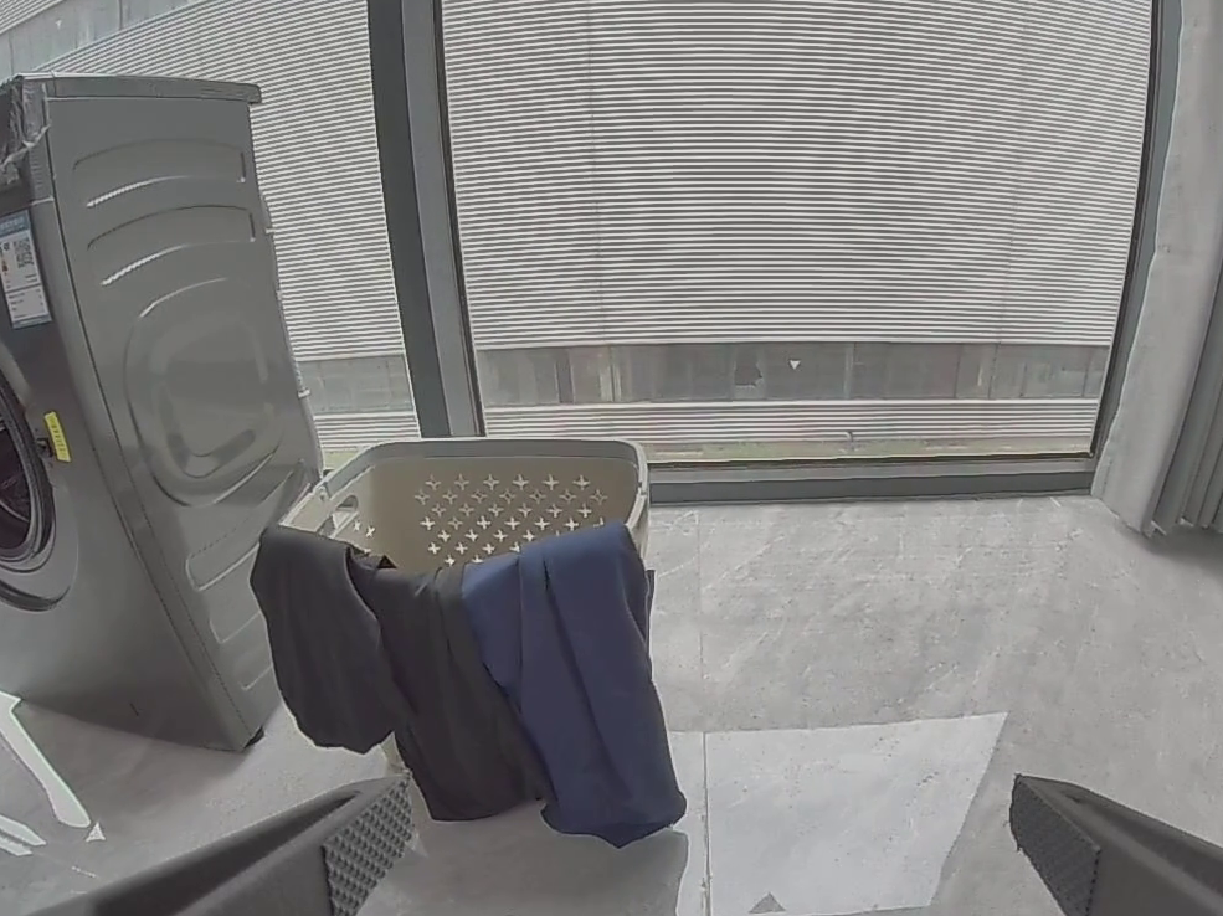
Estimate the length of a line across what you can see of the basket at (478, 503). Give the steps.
Actual size ≈ 41.8 cm
Opposite edges: (293, 507), (647, 501)
Apparent size = √((647 - 293)² + (507 - 501)²) = 354 px
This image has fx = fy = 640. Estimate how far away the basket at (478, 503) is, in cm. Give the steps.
Depth = focal length × actual size / apparent size = 640 × 41.8 / 354 = 75.6 cm
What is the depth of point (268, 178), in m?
1.08
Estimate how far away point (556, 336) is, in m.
1.28
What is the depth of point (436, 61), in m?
1.01
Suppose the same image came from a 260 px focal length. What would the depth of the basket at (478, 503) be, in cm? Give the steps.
Depth = focal length × actual size / apparent size = 260 × 41.8 / 354 = 30.7 cm
